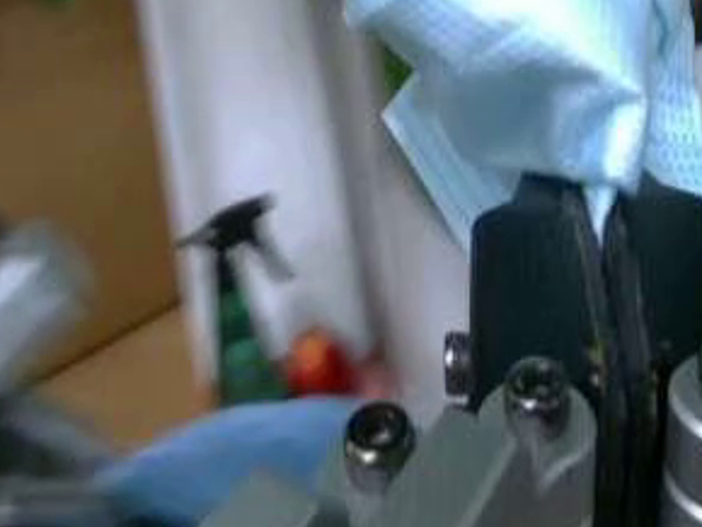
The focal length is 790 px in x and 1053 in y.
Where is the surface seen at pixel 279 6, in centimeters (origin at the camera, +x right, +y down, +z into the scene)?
(-6.8, -19.0, 78.1)

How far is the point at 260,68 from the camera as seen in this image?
32.52 inches

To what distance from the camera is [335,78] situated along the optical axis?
2.686ft

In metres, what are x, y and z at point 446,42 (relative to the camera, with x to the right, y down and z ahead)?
(0.015, -0.027, 0.124)

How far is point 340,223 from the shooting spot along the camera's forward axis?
2.890 feet

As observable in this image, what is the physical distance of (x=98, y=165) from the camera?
1009mm

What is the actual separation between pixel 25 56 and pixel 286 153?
0.314 m

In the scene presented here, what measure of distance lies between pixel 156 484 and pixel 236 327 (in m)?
0.466

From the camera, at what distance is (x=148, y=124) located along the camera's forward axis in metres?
1.025

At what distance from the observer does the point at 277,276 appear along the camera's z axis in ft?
2.821

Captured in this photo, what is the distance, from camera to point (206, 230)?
804mm

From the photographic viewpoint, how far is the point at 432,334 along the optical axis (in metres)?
0.589

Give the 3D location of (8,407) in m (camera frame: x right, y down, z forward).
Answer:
(-0.133, 0.042, 0.345)

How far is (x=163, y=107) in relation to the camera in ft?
2.832
